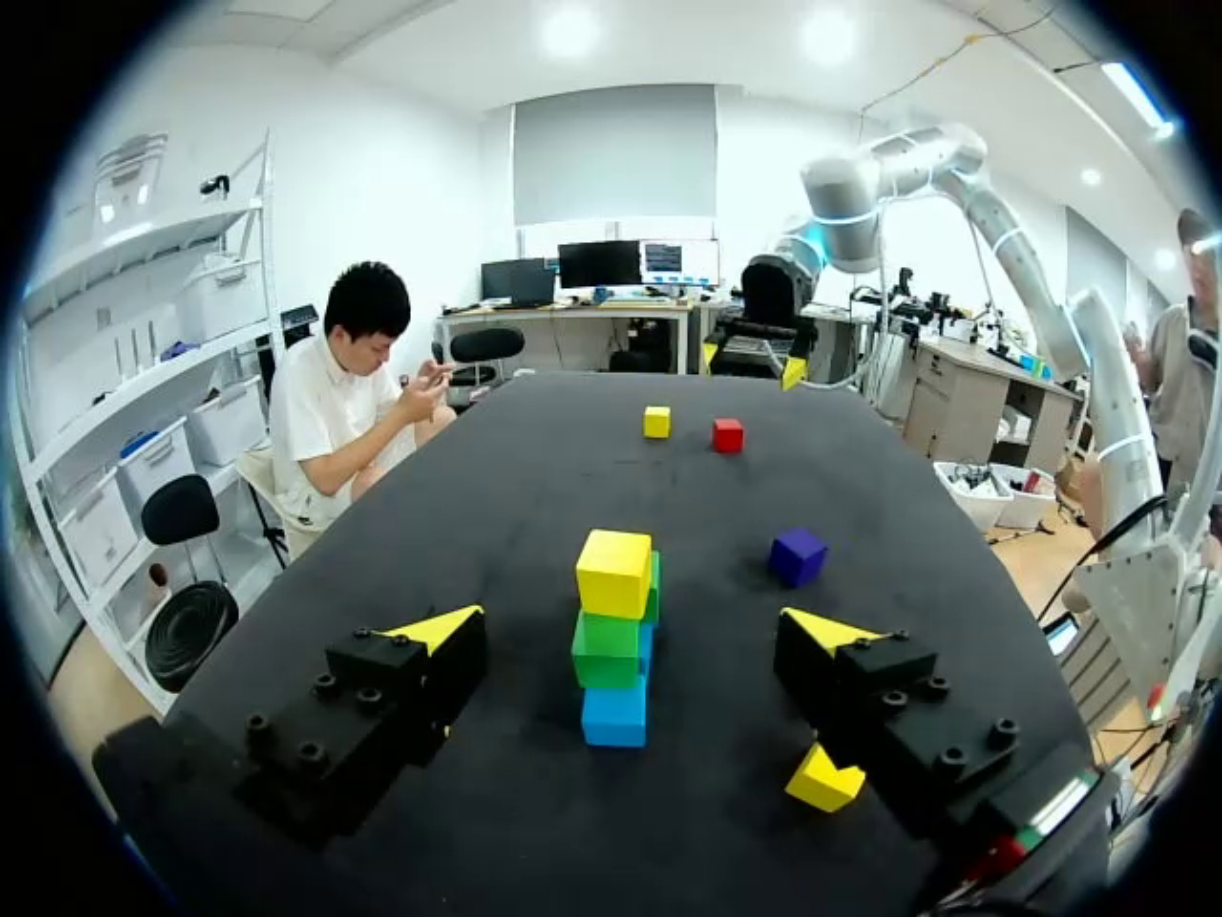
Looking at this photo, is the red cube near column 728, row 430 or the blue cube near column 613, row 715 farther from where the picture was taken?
The red cube.

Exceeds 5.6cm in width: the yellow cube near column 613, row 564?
No.

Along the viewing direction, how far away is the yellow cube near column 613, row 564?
Approx. 17.9cm.

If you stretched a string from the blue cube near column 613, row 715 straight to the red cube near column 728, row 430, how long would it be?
Approx. 36.1cm.

